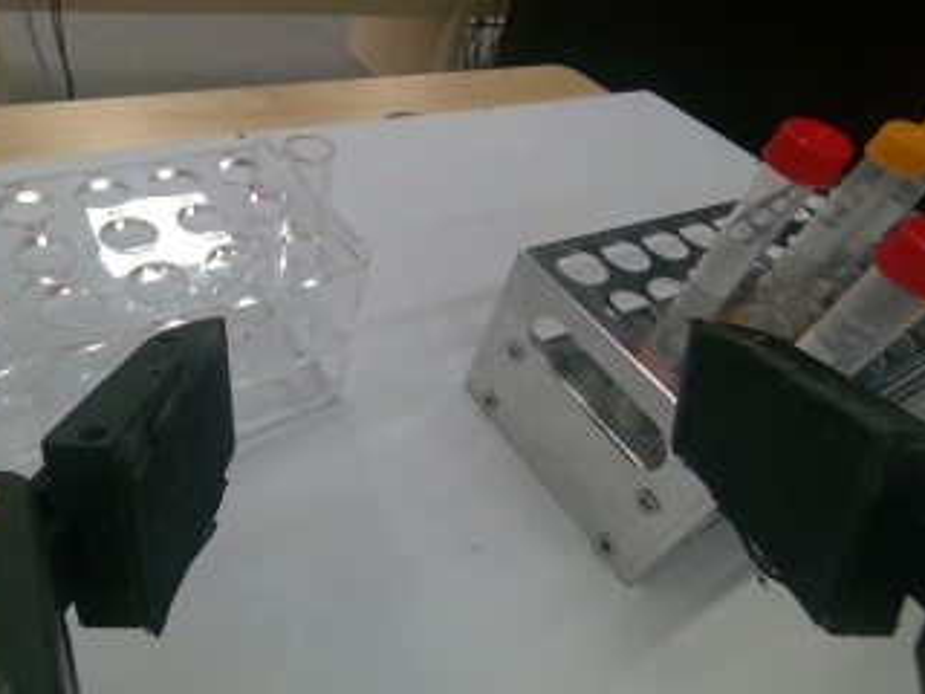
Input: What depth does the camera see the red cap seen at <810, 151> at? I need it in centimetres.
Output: Around 18.0 centimetres.
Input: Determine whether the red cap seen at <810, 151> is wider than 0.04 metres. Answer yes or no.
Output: No.
